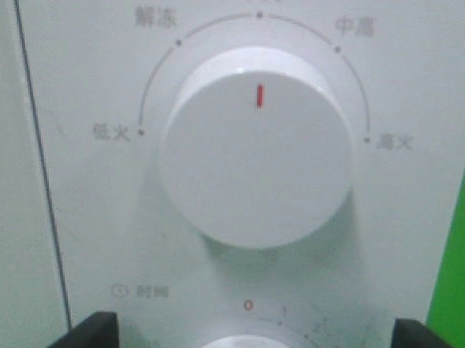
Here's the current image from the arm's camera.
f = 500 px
the round button at (256, 146) width (real):
3 centimeters
